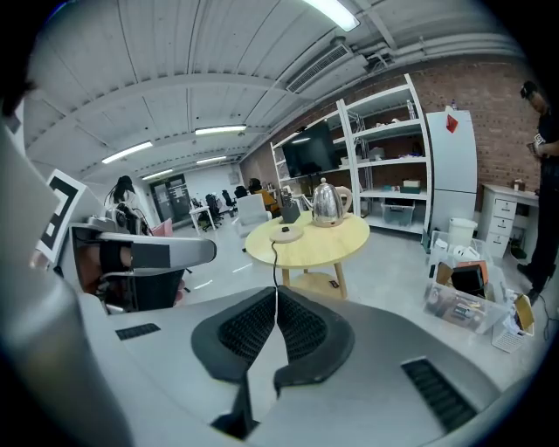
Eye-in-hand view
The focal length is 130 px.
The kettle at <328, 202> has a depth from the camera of 0.57 meters.
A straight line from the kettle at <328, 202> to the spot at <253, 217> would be 1.74 meters long.
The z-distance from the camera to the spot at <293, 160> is 2.39 meters.
